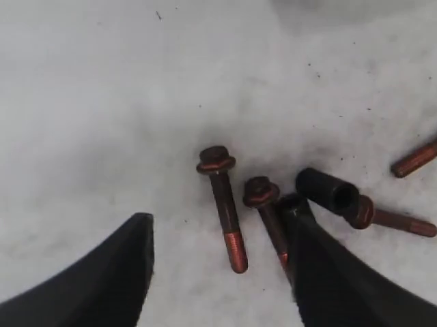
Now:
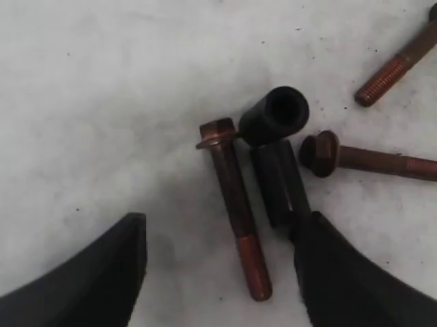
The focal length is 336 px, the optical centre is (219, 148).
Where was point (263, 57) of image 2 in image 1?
[337, 128]
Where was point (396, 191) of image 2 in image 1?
[396, 236]
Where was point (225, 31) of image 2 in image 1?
[315, 104]
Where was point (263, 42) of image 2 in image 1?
[340, 116]
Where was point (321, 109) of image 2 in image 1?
[366, 173]
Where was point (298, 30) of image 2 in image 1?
[368, 109]
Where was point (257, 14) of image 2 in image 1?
[342, 93]
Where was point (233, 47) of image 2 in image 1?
[318, 117]
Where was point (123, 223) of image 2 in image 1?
on the gripper
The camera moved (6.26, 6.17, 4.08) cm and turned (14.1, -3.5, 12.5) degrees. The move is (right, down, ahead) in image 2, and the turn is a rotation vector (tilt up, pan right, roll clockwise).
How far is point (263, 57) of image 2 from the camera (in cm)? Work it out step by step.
In image 1: (337, 128)
Lens distortion: small
With the camera's turn undone = (337, 128) rotated by (-14.1, 3.5, -12.5) degrees = (363, 183)
Disparity in y = 183 - 57 = 126 px
Pixels from centre = 183 - 148 = 35 px
Depth = (focal length * move down - pixels from centre * move ahead) / disparity = (336 * 6.17 - 35 * 4.08) / 126 = (2073.12 - 142.8) / 126 = 1930.32 / 126 = 15.3 cm
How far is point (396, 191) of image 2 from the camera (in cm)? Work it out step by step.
In image 1: (396, 236)
Lens distortion: small
With the camera's turn undone = (396, 236) rotated by (-14.1, 3.5, -12.5) degrees = (467, 287)
Disparity in y = 287 - 191 = 96 px
Pixels from centre = 287 - 148 = 139 px
Depth = (focal length * move down - pixels from centre * move ahead) / disparity = (336 * 6.17 - 139 * 4.08) / 96 = (2073.12 - 567.12) / 96 = 1506 / 96 = 15.7 cm
